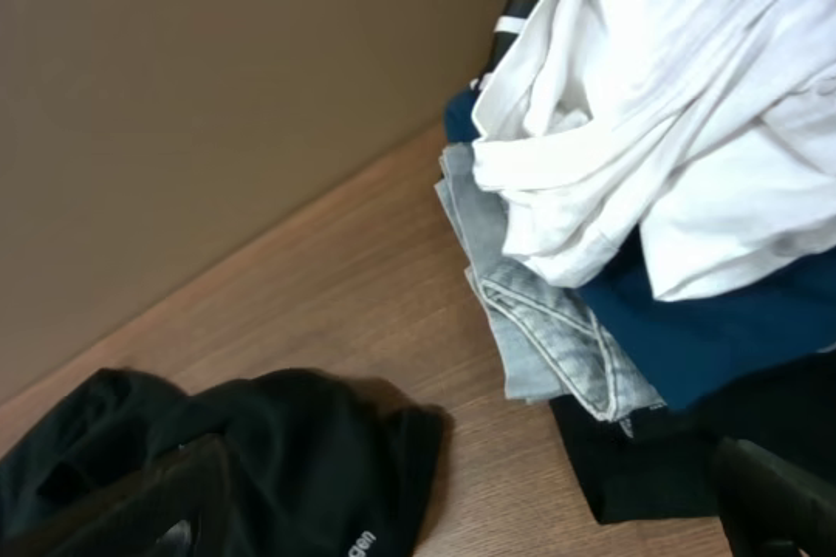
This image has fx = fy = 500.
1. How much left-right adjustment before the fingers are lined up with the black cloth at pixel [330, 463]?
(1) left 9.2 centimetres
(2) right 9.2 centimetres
(1) left 9.2 centimetres
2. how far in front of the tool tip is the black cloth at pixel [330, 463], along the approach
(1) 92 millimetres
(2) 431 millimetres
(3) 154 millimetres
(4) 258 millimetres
(3) 154 millimetres
